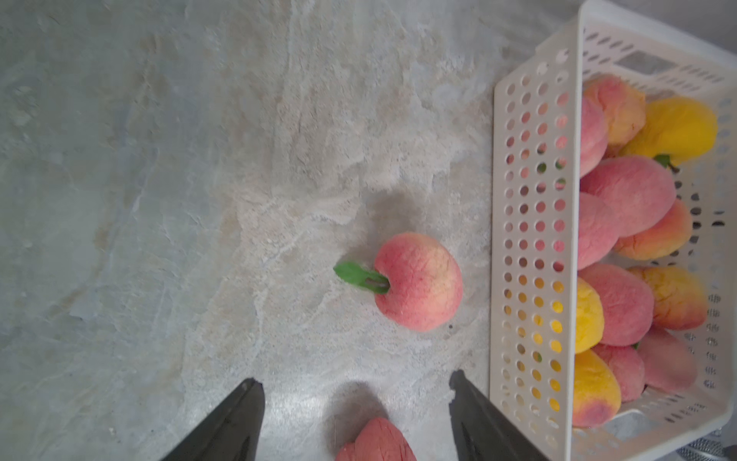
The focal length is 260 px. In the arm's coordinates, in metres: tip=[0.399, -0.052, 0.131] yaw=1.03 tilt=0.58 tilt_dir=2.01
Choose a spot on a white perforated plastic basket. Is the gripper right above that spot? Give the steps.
White perforated plastic basket: at (612, 40)
Spot straight below the gripper: (309, 307)
Error right in the image ≈ 0.226 m
Error up in the image ≈ 0.199 m
Image right, in the arm's axes = (cos(yaw), sin(yaw)) = (cos(1.03), sin(1.03)) = (0.515, 0.857)
Image up, in the arm's axes = (-sin(yaw), cos(yaw)) = (-0.857, 0.515)
Move = error right × image right + error up × image up = 0.226 × (0.515, 0.857) + 0.199 × (-0.857, 0.515) = (-0.054, 0.296) m
Target = tip + move = (0.399, -0.052) + (-0.054, 0.296) = (0.345, 0.244) m
Distance to move = √((-0.054)² + 0.296²) = 0.301 m
Lined up (within 0.02 m)? 0.301 ≥ 0.02, so no
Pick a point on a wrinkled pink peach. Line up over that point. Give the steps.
Wrinkled pink peach: at (420, 303)
Spot straight below the gripper: (309, 307)
Error right in the image ≈ 0.061 m
Error up in the image ≈ 0.012 m
Image right, in the arm's axes = (cos(yaw), sin(yaw)) = (cos(1.03), sin(1.03)) = (0.515, 0.857)
Image up, in the arm's axes = (-sin(yaw), cos(yaw)) = (-0.857, 0.515)
Move = error right × image right + error up × image up = 0.061 × (0.515, 0.857) + 0.012 × (-0.857, 0.515) = (0.021, 0.058) m
Target = tip + move = (0.399, -0.052) + (0.021, 0.058) = (0.420, 0.006) m
Distance to move = √(0.021² + 0.058²) = 0.062 m
Lined up before moving (within 0.02 m)? 0.062 ≥ 0.02, so no
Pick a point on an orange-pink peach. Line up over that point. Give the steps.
Orange-pink peach: at (656, 242)
Spot straight below the gripper: (309, 307)
Error right in the image ≈ 0.332 m
Error up in the image ≈ 0.048 m
Image right, in the arm's axes = (cos(yaw), sin(yaw)) = (cos(1.03), sin(1.03)) = (0.515, 0.857)
Image up, in the arm's axes = (-sin(yaw), cos(yaw)) = (-0.857, 0.515)
Move = error right × image right + error up × image up = 0.332 × (0.515, 0.857) + 0.048 × (-0.857, 0.515) = (0.130, 0.309) m
Target = tip + move = (0.399, -0.052) + (0.130, 0.309) = (0.529, 0.257) m
Distance to move = √(0.130² + 0.309²) = 0.335 m
Lined up before moving (within 0.02 m)? 0.335 ≥ 0.02, so no
